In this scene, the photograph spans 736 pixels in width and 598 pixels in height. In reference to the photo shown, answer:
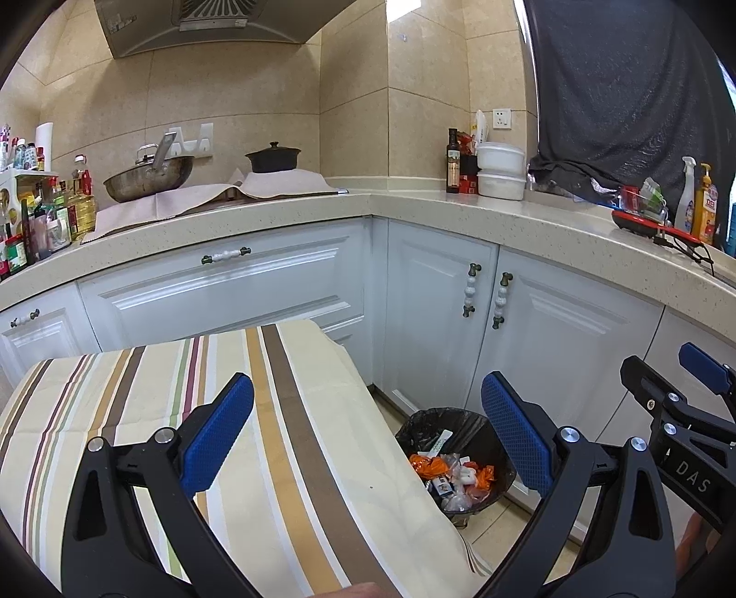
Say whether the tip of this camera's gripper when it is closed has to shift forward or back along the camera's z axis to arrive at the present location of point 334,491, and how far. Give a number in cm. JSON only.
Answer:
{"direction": "forward", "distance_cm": 9.9}

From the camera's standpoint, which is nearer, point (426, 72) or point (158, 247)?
point (158, 247)

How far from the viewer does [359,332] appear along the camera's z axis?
0.929 m

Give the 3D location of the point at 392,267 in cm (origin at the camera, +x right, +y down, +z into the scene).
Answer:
(6.6, -8.3, 79.4)

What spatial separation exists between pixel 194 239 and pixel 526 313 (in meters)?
0.696

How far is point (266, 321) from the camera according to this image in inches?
28.08

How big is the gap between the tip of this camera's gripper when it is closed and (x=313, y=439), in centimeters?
21.4

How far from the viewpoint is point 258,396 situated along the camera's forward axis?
0.350 meters

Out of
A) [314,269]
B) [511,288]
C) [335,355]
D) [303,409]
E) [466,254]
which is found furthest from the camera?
[314,269]

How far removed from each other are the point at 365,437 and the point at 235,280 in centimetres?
49.8

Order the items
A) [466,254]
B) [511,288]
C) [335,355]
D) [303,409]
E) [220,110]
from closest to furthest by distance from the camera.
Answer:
[303,409]
[335,355]
[511,288]
[466,254]
[220,110]

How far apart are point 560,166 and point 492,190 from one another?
0.276 m

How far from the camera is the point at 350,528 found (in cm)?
19.2

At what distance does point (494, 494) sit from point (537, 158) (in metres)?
1.098

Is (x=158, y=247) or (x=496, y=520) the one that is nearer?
(x=158, y=247)

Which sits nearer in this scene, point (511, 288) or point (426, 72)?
point (511, 288)

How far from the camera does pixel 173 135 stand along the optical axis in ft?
1.338

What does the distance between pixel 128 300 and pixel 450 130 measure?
1074 millimetres

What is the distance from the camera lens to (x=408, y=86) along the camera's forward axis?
77.0 centimetres

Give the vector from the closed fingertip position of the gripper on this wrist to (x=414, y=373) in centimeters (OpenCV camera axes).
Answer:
(13.9, 19.7, 70.4)

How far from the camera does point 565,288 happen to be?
40.6cm

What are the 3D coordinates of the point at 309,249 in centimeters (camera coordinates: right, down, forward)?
(-15.4, -12.6, 72.0)

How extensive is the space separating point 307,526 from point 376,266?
0.727m

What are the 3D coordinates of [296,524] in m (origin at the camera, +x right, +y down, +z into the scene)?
(-0.066, 0.207, 0.192)

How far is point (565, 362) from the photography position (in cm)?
42.8

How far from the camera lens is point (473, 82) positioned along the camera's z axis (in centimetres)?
89.2

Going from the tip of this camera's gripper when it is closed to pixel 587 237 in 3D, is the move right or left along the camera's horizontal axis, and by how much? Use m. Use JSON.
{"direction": "right", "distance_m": 0.329}
